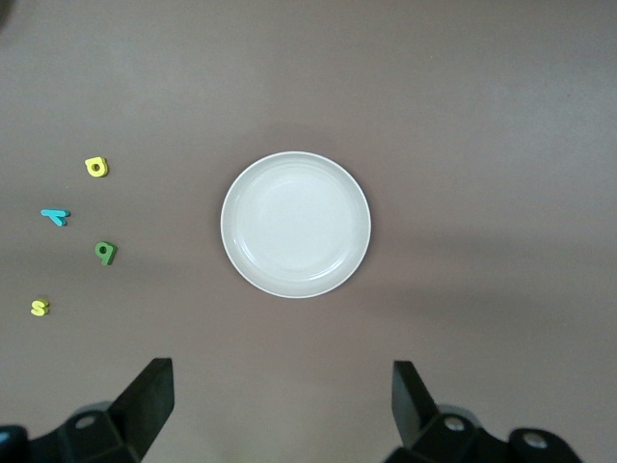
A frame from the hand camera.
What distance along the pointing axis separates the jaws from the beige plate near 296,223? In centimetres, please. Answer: ~35.4 centimetres.
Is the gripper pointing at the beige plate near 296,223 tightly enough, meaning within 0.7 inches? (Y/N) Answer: N.
